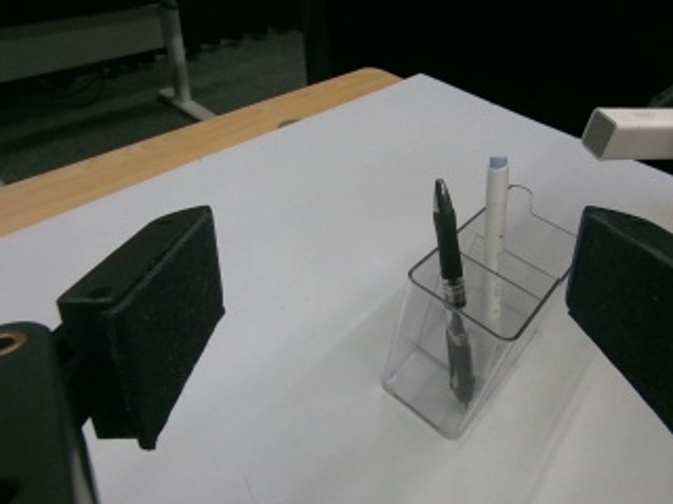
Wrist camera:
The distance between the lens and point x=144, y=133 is 72.2 inches.
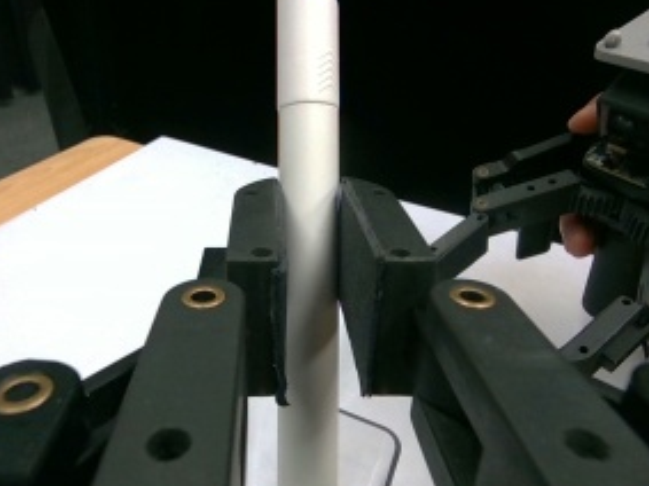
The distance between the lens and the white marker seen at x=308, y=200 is 4.2 inches.
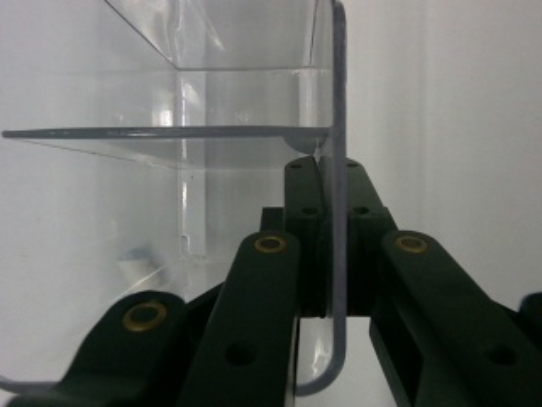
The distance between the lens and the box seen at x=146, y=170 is 7.3 inches.
